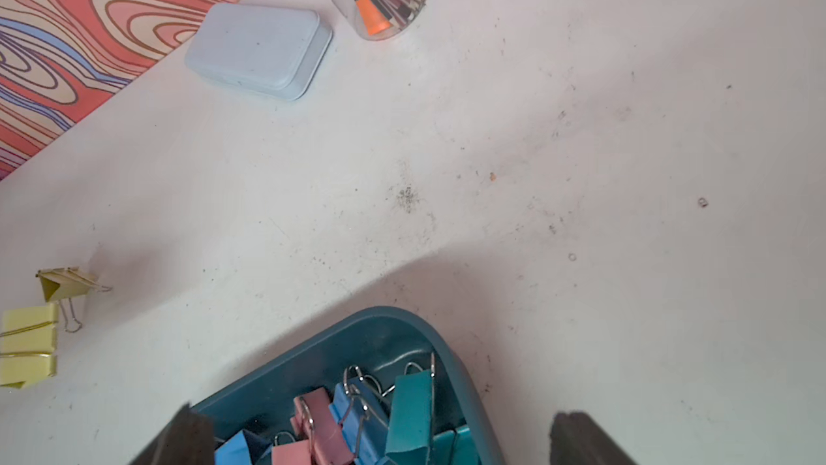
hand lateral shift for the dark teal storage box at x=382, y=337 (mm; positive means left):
8
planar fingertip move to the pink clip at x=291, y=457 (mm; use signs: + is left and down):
70, 197
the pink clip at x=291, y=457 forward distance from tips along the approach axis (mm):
128
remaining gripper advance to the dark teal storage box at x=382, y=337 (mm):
154
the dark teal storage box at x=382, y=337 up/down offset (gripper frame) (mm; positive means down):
122
